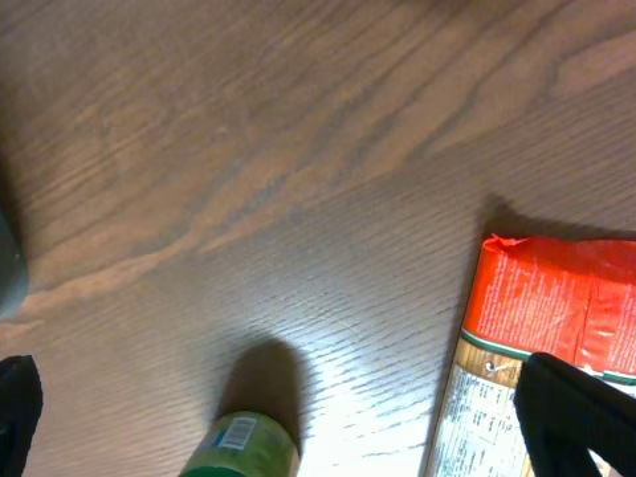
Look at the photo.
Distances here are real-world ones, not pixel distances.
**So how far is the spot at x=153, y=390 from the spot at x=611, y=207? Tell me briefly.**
Looks like 12.0 inches.

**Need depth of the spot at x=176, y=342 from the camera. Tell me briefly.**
11.5 inches or so.

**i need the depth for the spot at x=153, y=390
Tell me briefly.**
Approximately 11.8 inches.

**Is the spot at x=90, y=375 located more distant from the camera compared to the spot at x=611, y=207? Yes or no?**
yes

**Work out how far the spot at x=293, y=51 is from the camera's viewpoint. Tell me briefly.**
Approximately 9.7 inches.

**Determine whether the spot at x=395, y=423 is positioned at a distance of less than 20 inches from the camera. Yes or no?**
yes

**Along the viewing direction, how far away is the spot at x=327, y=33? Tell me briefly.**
9.6 inches or so.

